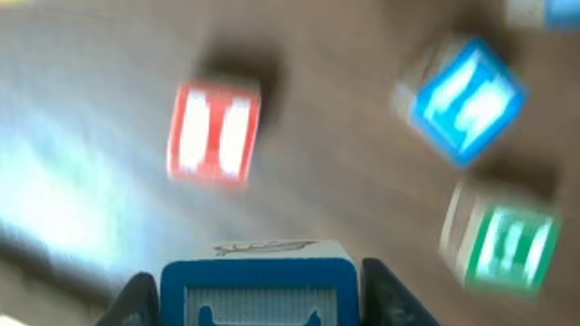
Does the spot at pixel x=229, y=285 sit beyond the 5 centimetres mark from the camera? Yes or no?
yes

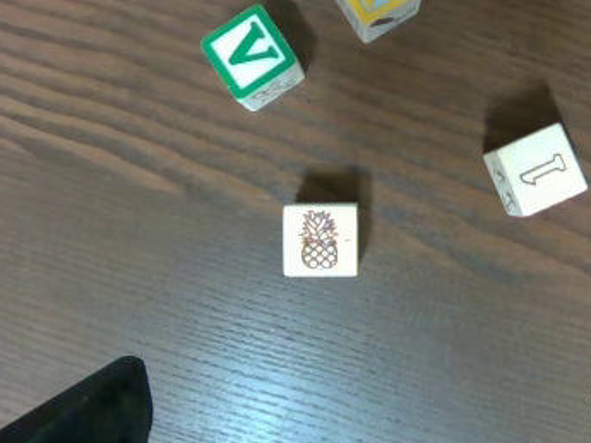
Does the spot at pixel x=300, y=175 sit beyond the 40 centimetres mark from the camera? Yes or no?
no

